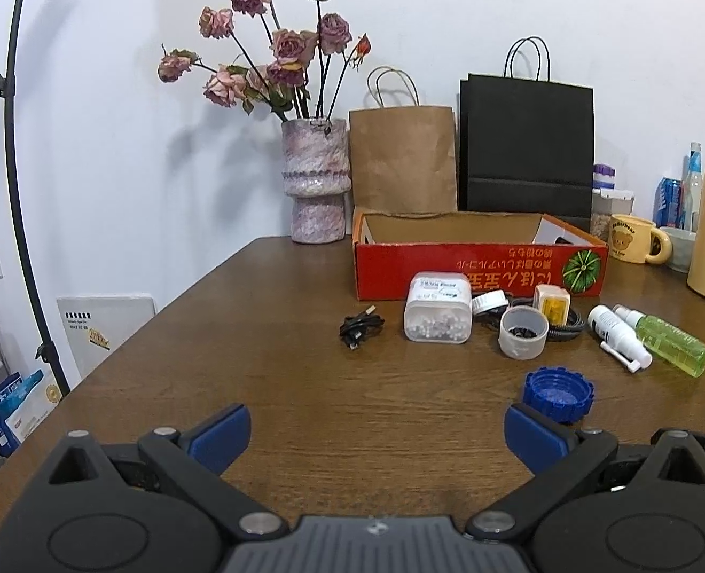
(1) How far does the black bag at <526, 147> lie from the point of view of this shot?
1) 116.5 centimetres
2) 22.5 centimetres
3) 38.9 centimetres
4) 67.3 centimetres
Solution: 4
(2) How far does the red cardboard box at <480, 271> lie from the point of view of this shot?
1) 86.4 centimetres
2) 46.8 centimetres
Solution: 2
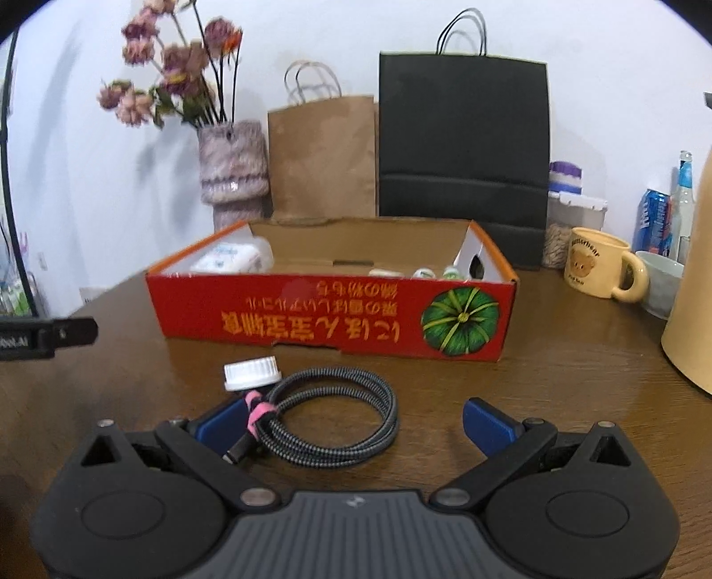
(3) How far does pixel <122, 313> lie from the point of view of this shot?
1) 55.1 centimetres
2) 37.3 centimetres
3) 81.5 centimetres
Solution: 2
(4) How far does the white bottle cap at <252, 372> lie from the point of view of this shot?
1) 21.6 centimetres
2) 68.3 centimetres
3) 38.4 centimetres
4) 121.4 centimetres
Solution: 1
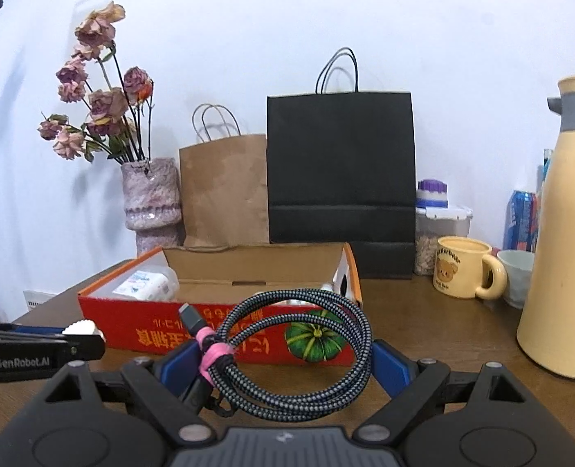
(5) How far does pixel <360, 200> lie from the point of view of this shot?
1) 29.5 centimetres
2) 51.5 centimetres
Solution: 2
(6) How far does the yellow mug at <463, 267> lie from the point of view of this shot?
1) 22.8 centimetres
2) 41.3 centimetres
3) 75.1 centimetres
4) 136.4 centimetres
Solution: 2
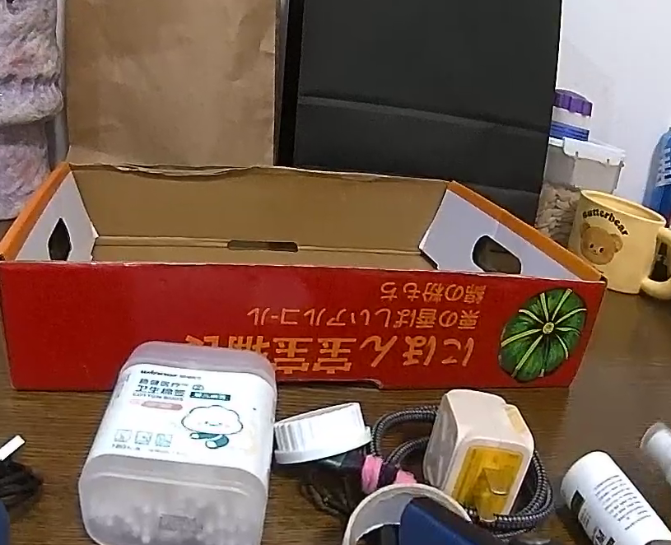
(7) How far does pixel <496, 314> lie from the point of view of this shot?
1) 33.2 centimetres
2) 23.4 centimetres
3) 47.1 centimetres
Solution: 1
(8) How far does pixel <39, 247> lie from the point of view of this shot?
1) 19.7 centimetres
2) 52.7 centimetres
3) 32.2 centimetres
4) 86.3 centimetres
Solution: 3
